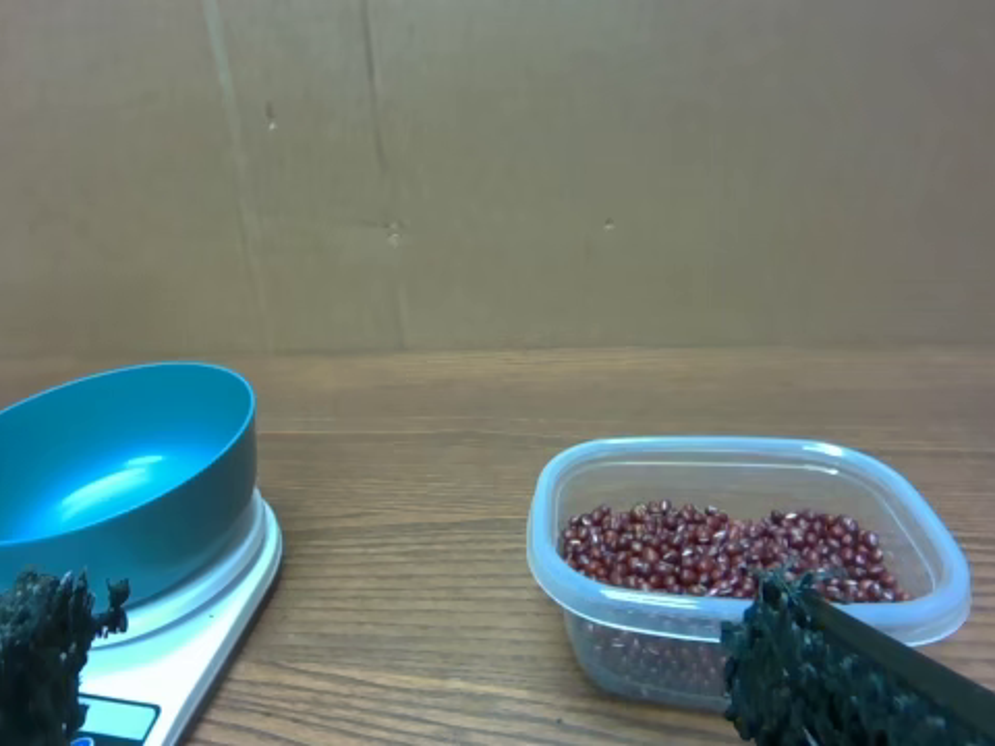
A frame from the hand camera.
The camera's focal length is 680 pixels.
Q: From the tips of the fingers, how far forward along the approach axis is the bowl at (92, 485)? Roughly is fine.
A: 267 mm forward.
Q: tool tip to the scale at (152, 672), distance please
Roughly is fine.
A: approx 261 mm
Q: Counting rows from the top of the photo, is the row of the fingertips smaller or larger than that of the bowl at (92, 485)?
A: Larger.
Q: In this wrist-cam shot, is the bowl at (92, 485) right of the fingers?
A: No.
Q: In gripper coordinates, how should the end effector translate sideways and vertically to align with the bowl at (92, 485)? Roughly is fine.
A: 202 mm left; 161 mm down.
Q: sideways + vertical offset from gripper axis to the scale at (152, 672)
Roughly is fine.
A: 123 mm left; 179 mm down.
